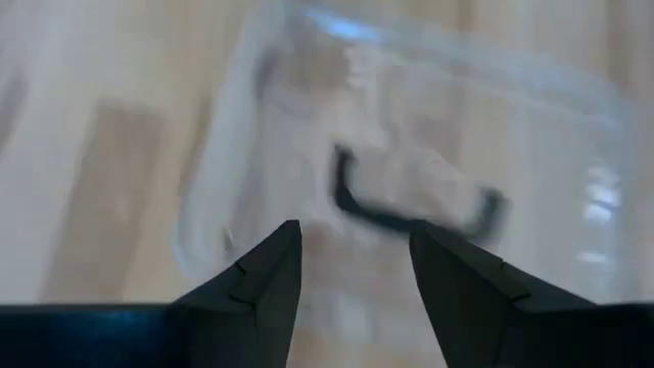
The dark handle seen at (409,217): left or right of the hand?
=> right
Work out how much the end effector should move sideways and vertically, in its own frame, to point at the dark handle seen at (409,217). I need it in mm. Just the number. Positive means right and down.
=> (39, 33)
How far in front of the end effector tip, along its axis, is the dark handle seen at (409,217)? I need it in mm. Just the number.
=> 83
